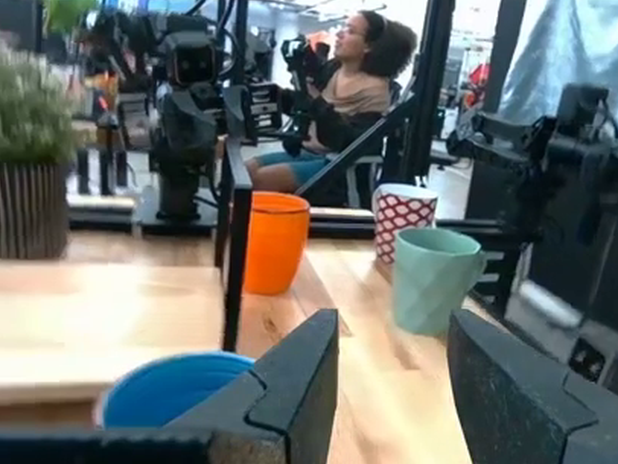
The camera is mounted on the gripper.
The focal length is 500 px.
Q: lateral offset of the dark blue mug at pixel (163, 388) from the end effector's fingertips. Left 108 millimetres.
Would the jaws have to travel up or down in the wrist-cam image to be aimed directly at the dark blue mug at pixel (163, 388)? Down.
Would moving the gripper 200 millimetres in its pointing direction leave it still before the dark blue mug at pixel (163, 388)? No.
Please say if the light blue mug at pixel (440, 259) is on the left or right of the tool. Right.
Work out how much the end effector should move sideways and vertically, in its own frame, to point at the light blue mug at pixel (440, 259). Right 73 millimetres and down 125 millimetres.
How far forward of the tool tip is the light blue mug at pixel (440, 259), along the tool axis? ~361 millimetres.
